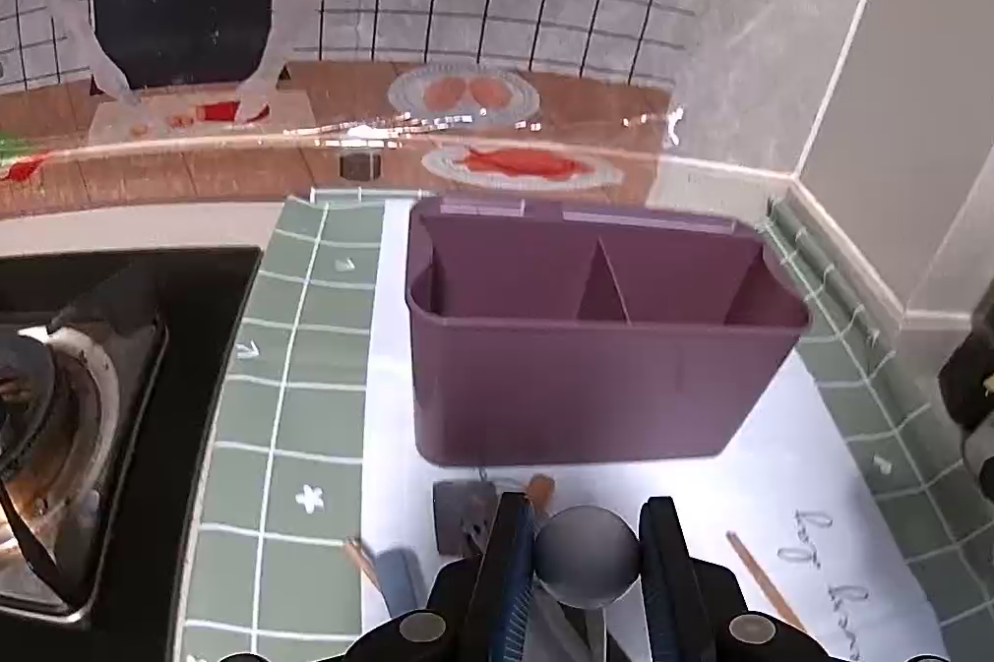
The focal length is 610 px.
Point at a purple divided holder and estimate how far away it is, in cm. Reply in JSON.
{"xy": [572, 333], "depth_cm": 24.8}
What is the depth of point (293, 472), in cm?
27.9
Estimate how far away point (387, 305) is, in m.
0.384
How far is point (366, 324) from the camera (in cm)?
36.6
